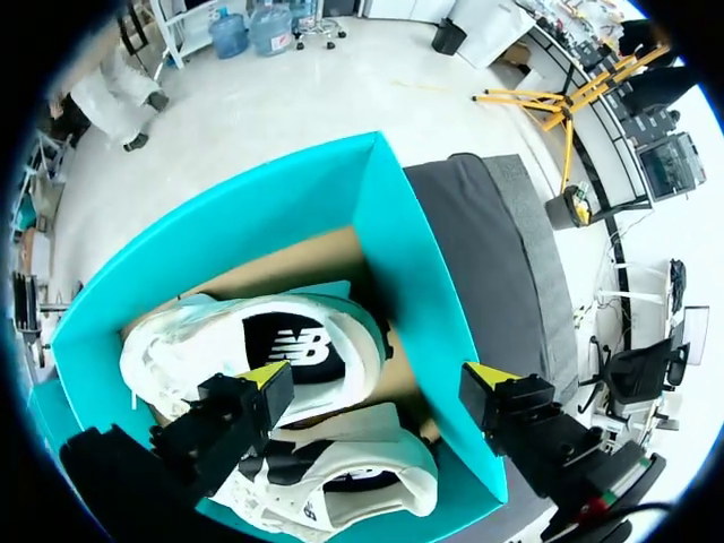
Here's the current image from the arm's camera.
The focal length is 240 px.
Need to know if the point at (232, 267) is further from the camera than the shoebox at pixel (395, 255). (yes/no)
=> Yes
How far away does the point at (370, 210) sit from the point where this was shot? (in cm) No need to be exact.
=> 17 cm
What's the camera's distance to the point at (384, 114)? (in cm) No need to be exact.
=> 110 cm
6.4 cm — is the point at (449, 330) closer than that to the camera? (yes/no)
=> No
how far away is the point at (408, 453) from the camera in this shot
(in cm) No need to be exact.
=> 15 cm
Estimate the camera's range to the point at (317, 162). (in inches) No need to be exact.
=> 4 in
